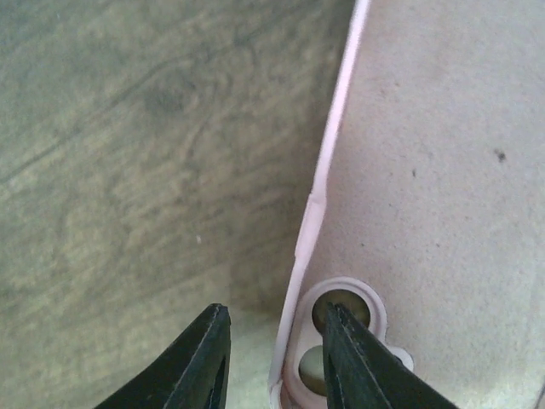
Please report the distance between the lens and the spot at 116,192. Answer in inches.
Its depth is about 4.4 inches.
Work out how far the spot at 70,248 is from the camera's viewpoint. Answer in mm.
Close to 116 millimeters.
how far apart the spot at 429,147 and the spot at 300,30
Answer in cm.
It's about 5.1 centimeters.
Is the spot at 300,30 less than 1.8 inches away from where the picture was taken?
No
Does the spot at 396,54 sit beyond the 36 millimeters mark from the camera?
Yes
